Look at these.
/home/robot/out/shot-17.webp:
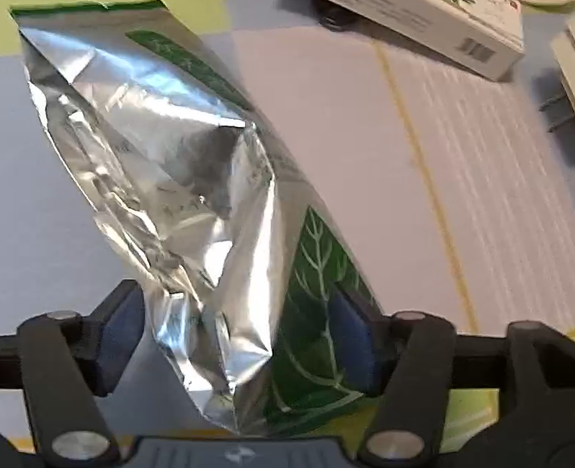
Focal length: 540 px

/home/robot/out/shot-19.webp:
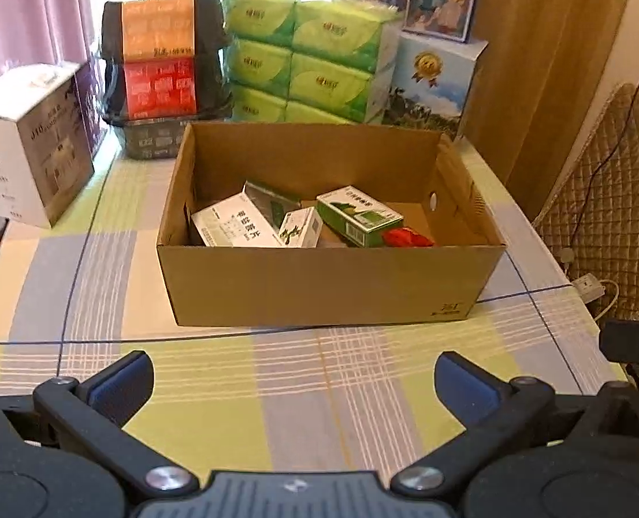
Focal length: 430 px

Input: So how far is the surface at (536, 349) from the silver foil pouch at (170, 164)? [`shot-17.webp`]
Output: approximately 11cm
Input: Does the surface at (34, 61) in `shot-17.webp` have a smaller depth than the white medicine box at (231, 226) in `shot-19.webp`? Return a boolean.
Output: true
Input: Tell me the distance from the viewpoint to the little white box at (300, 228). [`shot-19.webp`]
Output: approximately 49cm
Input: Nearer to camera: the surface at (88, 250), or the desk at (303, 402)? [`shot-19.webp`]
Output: the desk at (303, 402)
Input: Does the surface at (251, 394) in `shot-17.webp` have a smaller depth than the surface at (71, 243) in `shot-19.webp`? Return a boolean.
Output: true
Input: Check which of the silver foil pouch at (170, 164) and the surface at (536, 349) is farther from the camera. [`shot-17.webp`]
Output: the silver foil pouch at (170, 164)
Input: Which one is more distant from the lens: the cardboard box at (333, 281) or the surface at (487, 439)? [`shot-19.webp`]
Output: the cardboard box at (333, 281)
